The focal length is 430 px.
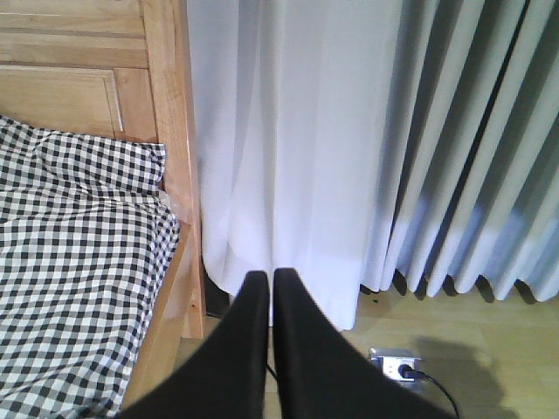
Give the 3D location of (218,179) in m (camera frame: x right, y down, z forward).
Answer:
(-0.118, -0.027, 0.999)

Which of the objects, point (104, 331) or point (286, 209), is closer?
point (104, 331)

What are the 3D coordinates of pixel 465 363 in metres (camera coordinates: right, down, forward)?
(0.530, 0.468, 1.182)

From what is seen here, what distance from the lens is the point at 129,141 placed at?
86.2cm

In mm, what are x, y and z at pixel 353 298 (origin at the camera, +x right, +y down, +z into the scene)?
(217, 281, 1129)

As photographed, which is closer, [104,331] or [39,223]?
[104,331]

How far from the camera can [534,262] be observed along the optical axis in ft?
4.315

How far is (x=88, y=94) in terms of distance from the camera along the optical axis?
820mm

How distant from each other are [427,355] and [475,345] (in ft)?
0.499

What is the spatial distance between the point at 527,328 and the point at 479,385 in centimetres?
28.9

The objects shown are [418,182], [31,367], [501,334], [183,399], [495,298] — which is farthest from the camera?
[495,298]

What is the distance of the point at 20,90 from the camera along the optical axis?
0.817 m

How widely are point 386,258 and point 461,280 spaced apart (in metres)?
0.256

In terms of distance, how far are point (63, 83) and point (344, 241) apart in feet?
2.273

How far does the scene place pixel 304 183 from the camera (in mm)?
979

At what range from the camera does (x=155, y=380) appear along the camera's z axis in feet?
2.379

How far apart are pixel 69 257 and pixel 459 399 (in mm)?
985

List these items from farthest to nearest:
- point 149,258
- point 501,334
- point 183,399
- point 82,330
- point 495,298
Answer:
point 495,298, point 501,334, point 149,258, point 82,330, point 183,399

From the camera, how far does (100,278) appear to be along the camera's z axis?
653 millimetres

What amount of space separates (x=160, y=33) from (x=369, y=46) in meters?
0.394

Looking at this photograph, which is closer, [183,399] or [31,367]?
[183,399]

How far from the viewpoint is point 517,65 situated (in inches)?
36.53

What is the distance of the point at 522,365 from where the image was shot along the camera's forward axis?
46.59 inches
